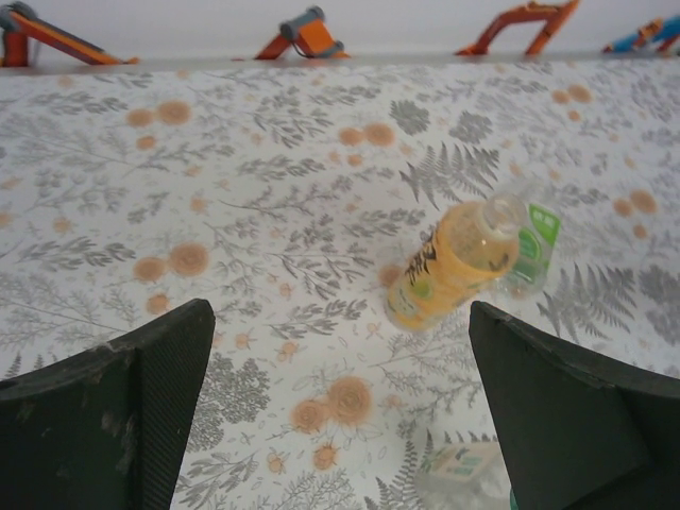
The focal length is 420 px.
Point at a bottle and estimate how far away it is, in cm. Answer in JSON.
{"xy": [471, 250], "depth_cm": 29.1}
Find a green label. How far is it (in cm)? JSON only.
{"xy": [546, 223], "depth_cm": 46.8}
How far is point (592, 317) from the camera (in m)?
0.492
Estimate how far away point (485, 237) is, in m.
0.284
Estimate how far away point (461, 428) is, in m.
0.415
